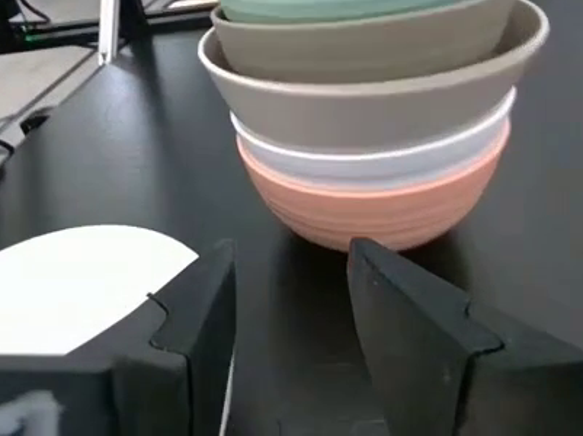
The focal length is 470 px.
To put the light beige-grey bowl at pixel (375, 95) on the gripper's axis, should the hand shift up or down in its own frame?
Up.
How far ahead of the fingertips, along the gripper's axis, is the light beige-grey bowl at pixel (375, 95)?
5.9 cm.
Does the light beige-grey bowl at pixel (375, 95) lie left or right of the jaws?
Right.
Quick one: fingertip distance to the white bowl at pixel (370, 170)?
8.1 cm.
